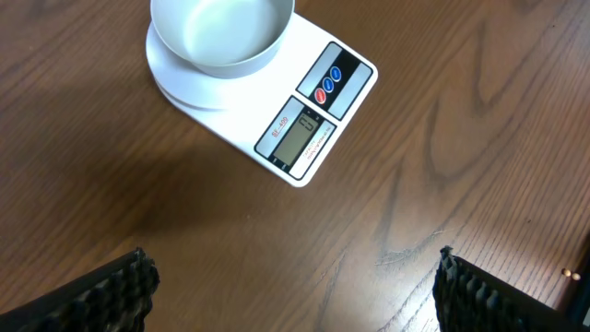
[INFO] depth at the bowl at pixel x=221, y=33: 11.2 in.
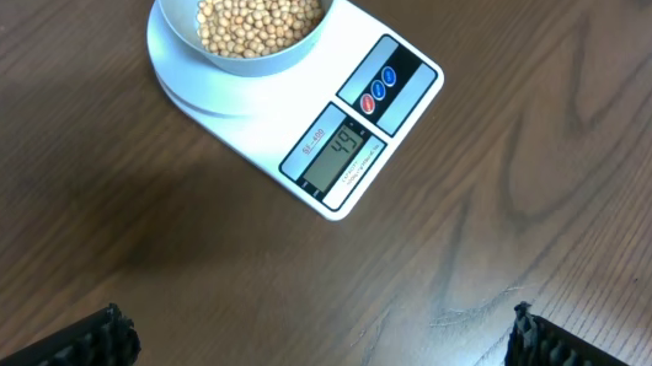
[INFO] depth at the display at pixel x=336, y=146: 12.0 in.
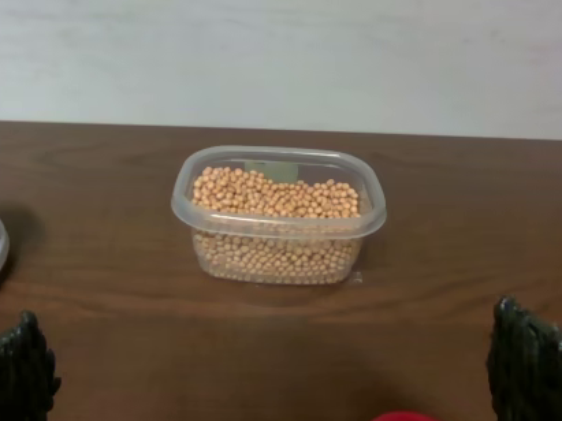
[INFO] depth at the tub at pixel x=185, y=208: 12.2 in.
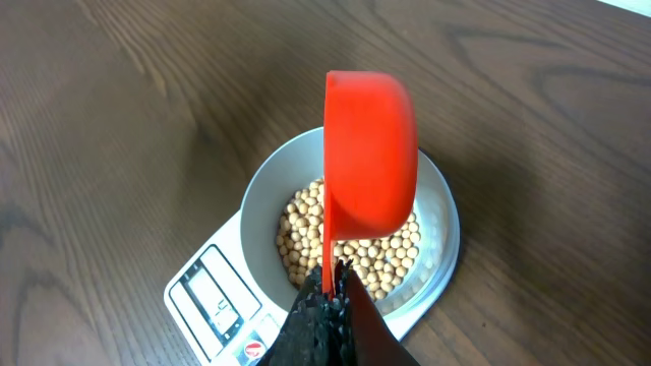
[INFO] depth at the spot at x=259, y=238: 8.1 in.
